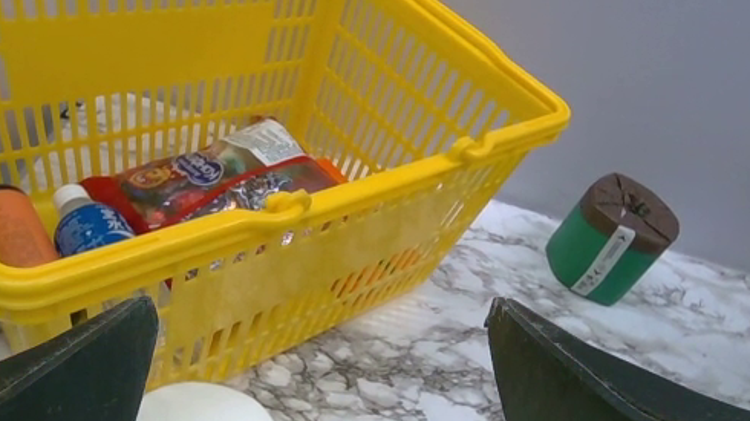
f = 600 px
Input: Quick one: the green roll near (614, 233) narrower than 2 inches? Yes or no?
Output: no
Input: For horizontal centring in the photo, must the green roll travel left or right?
Output: left
